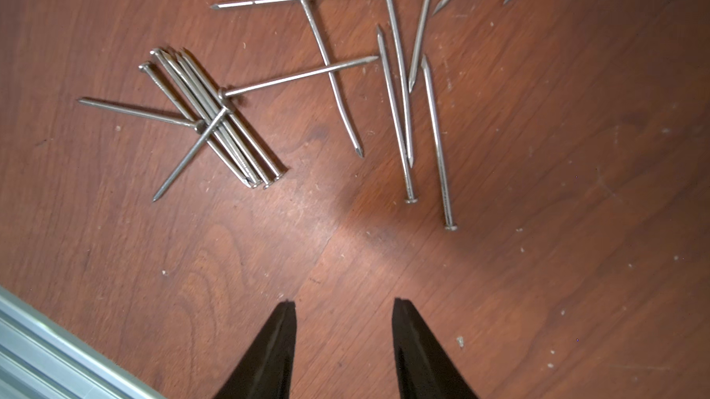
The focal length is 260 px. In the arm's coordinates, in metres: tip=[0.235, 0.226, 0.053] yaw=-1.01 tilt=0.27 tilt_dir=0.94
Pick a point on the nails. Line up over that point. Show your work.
Nails: pixel (216, 118)
Where the gripper would land: (356, 253)
Offset right in the image ≈ -0.067 m
Offset up in the image ≈ 0.064 m
Image right, in the arm's axes = (cos(yaw), sin(yaw)) = (cos(-1.01), sin(-1.01)) = (0.532, -0.847)
Image up, in the arm's axes = (-sin(yaw), cos(yaw)) = (0.847, 0.532)
Move = offset right × image right + offset up × image up = -0.067 × (0.532, -0.847) + 0.064 × (0.847, 0.532) = (0.019, 0.091) m
Goal = tip + move = (0.235, 0.226) + (0.019, 0.091) = (0.254, 0.317) m
Distance to move = √(0.019² + 0.091²) = 0.093 m
Lined up before the move (within 0.02 m)? 0.093 ≥ 0.02, so no
